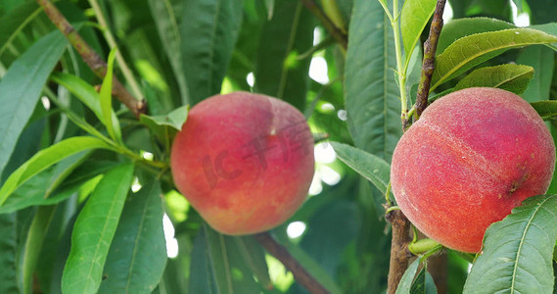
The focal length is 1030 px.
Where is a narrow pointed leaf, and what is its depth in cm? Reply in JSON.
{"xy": [499, 77], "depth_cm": 43.5}
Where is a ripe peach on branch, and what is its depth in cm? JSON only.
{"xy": [471, 165], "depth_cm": 39.7}
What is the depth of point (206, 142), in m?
0.591
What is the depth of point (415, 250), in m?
0.448
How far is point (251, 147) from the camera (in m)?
0.591
